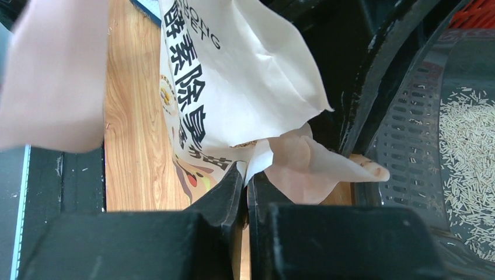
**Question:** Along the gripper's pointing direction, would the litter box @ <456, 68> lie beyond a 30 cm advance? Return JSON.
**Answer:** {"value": false}

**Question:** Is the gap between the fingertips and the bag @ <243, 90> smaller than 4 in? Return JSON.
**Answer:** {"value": true}

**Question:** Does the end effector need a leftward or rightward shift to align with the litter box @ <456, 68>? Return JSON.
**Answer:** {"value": "right"}

